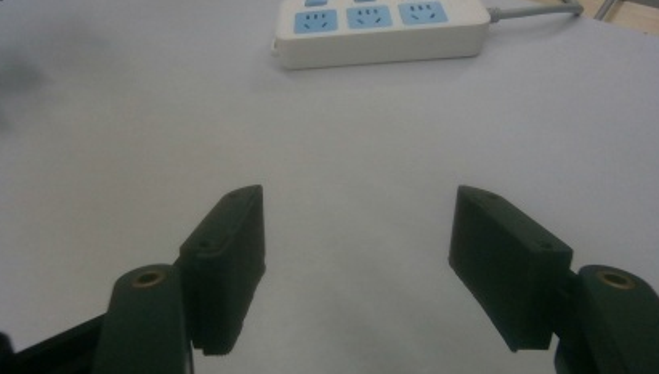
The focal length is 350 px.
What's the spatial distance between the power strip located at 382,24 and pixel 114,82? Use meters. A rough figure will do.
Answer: 0.23
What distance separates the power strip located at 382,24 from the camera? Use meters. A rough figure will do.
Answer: 0.27
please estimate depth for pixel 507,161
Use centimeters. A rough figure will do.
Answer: 22
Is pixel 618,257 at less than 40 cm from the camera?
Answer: Yes.
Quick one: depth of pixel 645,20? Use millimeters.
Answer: 333
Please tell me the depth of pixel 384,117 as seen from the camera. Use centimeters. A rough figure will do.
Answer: 25
